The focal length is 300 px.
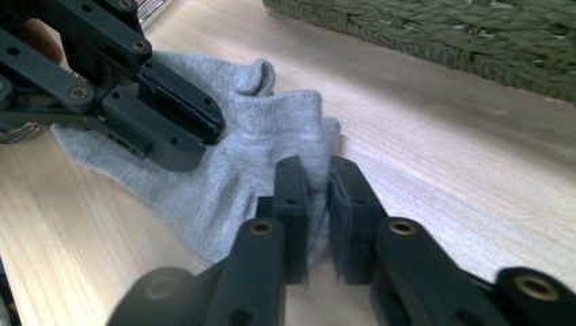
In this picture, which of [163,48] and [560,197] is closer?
[560,197]

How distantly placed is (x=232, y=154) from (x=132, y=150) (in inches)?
1.66

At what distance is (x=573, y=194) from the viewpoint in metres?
0.09

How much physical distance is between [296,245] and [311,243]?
18 millimetres

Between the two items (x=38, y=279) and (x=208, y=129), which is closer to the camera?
(x=208, y=129)

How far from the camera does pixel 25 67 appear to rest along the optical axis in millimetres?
98

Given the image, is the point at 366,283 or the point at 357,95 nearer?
the point at 366,283

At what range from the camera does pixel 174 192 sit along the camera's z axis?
126 millimetres

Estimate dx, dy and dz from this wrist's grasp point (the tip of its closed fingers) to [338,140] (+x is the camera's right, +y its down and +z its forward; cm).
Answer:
(1.2, -1.5, 0.7)

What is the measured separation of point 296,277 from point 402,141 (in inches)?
2.67

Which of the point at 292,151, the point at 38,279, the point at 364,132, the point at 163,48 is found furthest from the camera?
the point at 163,48

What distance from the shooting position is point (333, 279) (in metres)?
0.10

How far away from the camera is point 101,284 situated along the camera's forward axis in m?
0.13

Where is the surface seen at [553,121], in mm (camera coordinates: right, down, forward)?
(89, -13, 98)

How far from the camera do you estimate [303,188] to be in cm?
7.8

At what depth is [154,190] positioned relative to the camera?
5.20 inches

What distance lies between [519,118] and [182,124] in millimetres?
123

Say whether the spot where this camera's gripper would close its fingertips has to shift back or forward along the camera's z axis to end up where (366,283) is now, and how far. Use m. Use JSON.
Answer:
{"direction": "back", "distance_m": 0.038}

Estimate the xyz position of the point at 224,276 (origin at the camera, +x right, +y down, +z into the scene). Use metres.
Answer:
(-0.011, 0.021, 0.053)

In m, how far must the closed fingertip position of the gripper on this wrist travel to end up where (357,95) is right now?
0.04

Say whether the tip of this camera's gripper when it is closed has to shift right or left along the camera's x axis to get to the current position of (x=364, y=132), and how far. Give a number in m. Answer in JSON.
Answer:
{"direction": "right", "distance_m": 0.022}

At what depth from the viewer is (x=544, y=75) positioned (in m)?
0.10

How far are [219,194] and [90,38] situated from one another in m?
0.09

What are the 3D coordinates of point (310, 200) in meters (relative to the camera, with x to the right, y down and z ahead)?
(0.007, 0.012, 0.091)

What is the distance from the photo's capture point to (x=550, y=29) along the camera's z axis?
0.283ft

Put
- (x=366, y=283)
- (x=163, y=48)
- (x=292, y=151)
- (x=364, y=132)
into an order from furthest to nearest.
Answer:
(x=163, y=48) > (x=364, y=132) > (x=292, y=151) > (x=366, y=283)

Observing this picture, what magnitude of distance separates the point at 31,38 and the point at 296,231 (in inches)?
5.95
